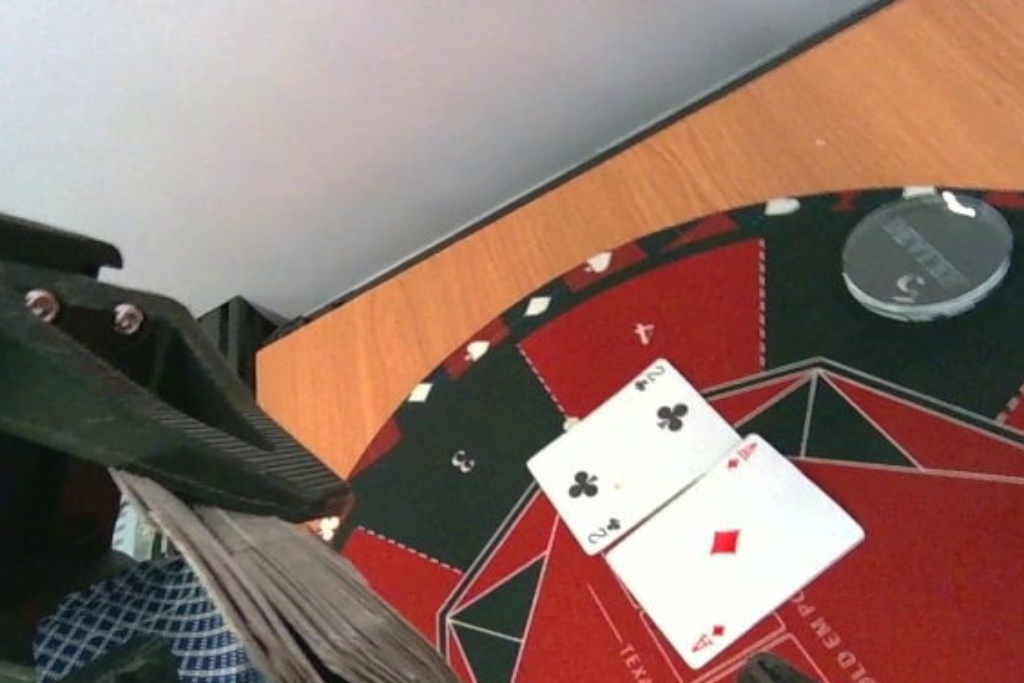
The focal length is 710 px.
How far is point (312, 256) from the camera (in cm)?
55.3
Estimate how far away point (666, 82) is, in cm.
47.9
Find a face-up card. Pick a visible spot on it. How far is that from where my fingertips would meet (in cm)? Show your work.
Where the fingertips would meet: at (463, 673), depth ≈ 9.6 cm
Face-up card: at (753, 533), depth ≈ 29.1 cm
Ahead = object depth − fingertip depth = 29.1 − 9.6 = 19.5 cm
Right of the fingertips ≈ 12.2 cm
Down from the fingertips ≈ 0.9 cm
Distance = √(ahead² + right² + down²) = √(19.5² + 12.2² + 0.9²) = 23.0 cm
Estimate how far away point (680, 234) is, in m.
0.378
